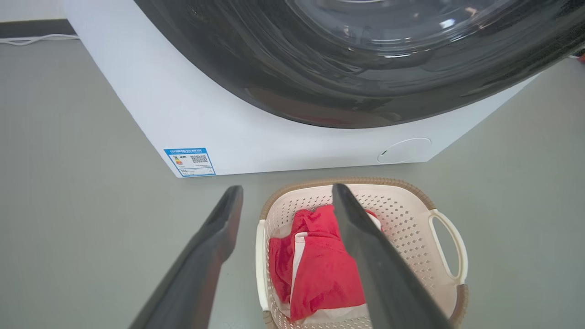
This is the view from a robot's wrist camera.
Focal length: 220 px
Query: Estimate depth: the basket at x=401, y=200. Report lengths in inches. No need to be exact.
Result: about 16 in
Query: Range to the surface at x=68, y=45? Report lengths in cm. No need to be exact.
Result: about 67 cm
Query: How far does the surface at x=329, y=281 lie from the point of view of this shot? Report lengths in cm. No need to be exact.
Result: about 35 cm
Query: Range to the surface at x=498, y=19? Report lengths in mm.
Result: about 217 mm
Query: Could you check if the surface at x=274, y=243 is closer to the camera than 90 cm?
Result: yep
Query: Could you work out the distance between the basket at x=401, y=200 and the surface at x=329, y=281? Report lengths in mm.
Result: about 197 mm
